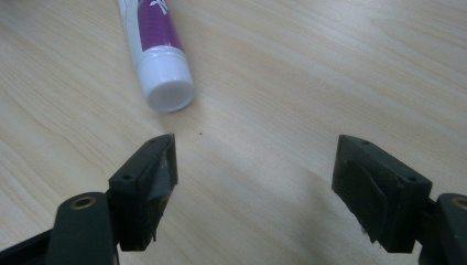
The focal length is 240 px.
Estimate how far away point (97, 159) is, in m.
0.135
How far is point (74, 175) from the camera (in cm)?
13.2
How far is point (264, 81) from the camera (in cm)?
14.9
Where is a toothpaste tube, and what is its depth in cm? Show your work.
Location: (156, 54)
Edge pixels: (133, 59), (181, 45)
Size in the image = sqrt((181 - 133)**2 + (59 - 45)**2) = 50 px
Physical size ~ 2.6 cm
Distance from the camera = focal length * physical size / size in the image = 240 * 2.6 / 50 = 12.5 cm
